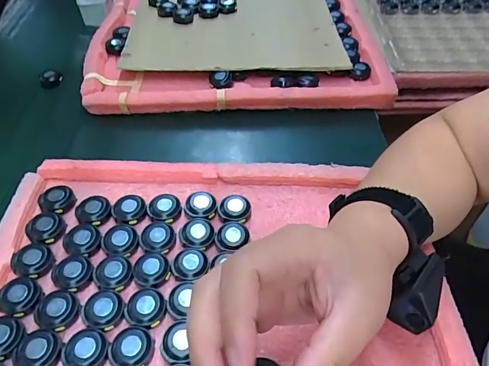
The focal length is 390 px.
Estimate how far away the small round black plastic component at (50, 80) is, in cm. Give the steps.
Edge pixels: (39, 79), (63, 79)
Physical size ≈ 3.3 cm
Apparent size = 63 − 39 = 24 px
Depth = focal length × physical size / apparent size = 390 × 3.3 / 24 = 53.6 cm
